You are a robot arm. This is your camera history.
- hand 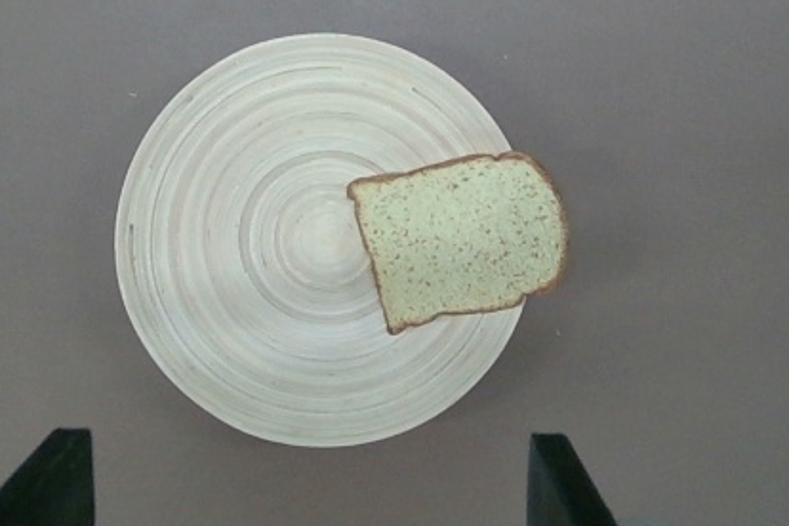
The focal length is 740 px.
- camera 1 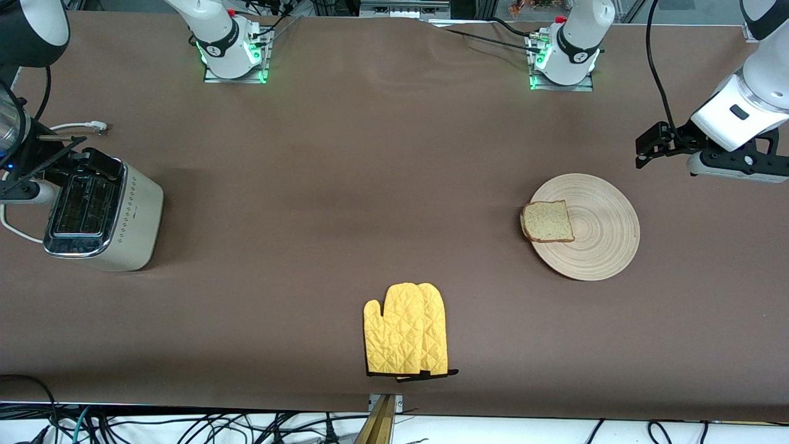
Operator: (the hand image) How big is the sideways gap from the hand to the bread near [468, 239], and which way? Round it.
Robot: right 8 centimeters
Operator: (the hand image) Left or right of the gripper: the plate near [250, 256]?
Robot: left
